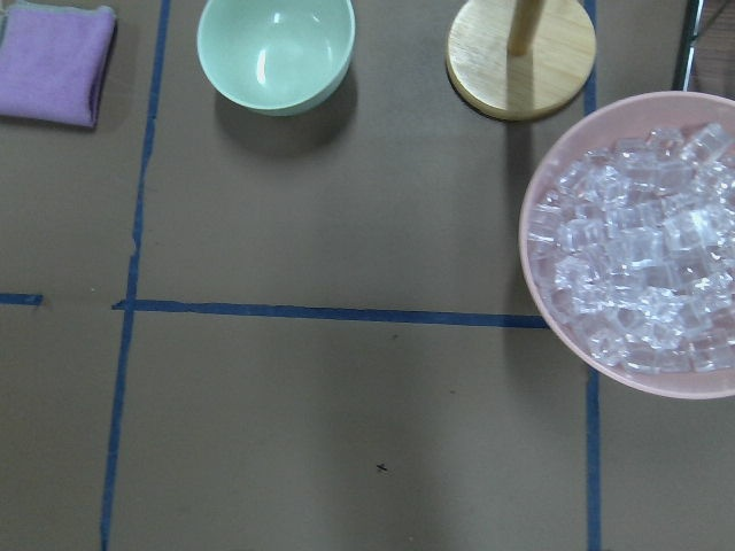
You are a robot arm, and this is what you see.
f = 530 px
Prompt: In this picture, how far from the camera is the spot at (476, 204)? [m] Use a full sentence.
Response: From the lens, the spot at (476, 204) is about 0.459 metres away.

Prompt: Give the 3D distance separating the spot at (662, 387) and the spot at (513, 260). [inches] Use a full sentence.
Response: The actual distance between the spot at (662, 387) and the spot at (513, 260) is close to 5.9 inches.

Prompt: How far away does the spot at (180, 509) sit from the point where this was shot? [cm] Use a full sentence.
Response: The spot at (180, 509) sits 45.0 centimetres from the camera.

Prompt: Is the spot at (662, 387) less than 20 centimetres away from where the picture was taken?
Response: No

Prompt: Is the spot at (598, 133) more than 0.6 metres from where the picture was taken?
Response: No

